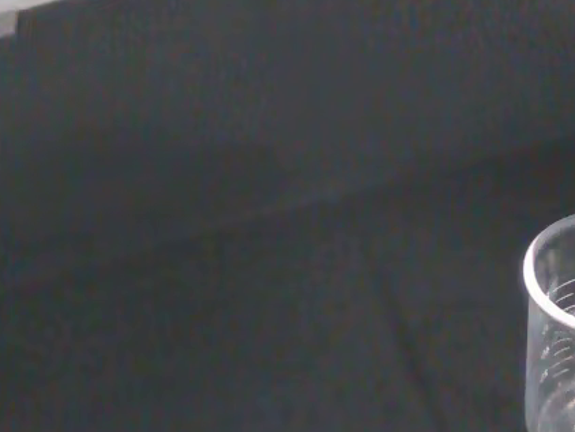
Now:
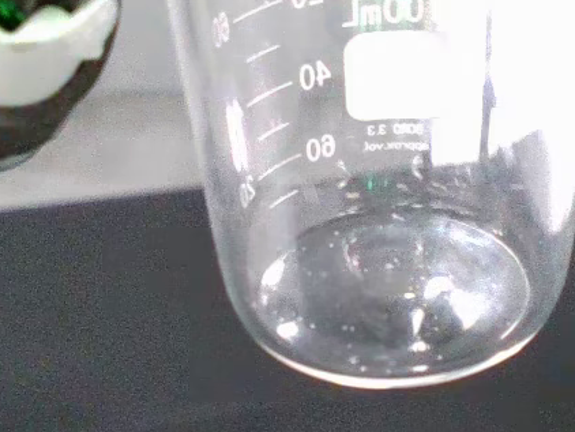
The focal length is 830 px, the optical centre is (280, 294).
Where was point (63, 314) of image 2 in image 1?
[128, 108]
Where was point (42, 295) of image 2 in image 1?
[103, 90]
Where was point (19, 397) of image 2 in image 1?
[97, 204]
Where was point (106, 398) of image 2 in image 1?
[192, 196]
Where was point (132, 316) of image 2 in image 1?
[205, 102]
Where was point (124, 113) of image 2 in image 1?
out of view
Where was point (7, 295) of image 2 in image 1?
[65, 94]
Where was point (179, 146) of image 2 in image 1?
out of view
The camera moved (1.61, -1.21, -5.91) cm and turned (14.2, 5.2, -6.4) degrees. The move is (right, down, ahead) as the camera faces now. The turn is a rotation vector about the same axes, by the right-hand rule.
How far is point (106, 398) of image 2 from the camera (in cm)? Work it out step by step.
In image 1: (192, 196)
Lens distortion: small
Without the rotation = (192, 196) rotated by (-14.2, -5.2, 6.4) degrees = (115, 389)
Parallax in x = 115 - 106 = 9 px, too small to triangulate
Depth by eye ≈ 48.8 cm
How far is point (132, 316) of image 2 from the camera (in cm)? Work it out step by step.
In image 1: (205, 102)
Lens distortion: small
Without the rotation = (205, 102) rotated by (-14.2, -5.2, 6.4) degrees = (141, 299)
Parallax in y = 299 - 316 = -17 px
Pixels from centre = 299 - 294 = 5 px
Depth = (focal length * move down - pixels from centre * move ahead) / parallax = (830 * (-1.21) - 5 * (-5.91)) / (-17) = (-1004.3 - (-29.55)) / (-17) = -974.75 / (-17) = 57.3 cm
